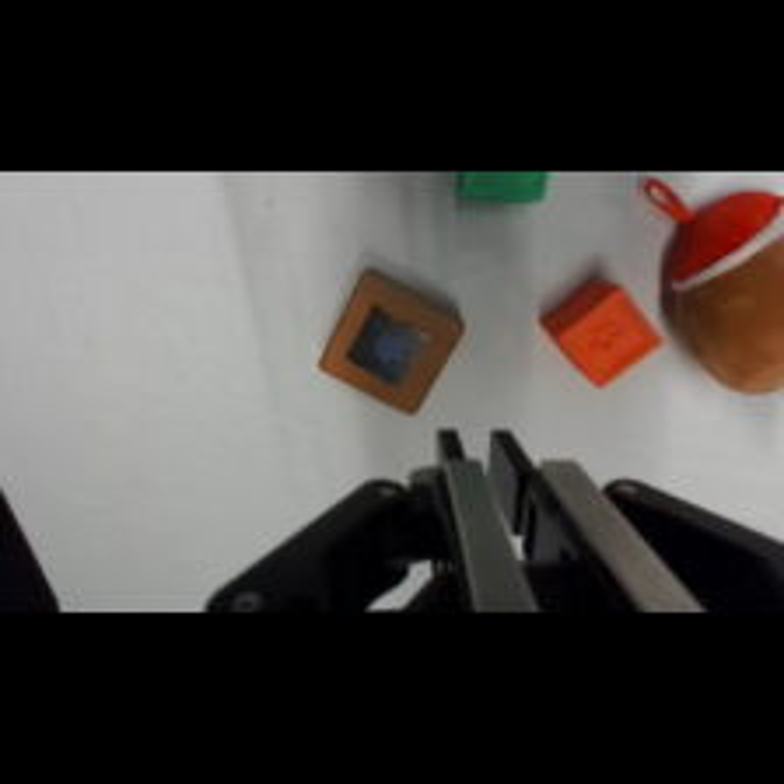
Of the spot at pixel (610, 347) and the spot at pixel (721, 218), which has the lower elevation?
The spot at pixel (721, 218).
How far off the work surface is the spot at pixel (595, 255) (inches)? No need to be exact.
~0 in.
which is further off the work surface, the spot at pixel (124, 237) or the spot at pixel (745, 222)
The spot at pixel (745, 222).
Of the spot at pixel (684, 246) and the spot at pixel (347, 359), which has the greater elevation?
The spot at pixel (347, 359).
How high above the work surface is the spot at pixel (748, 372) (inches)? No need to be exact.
~3 in.
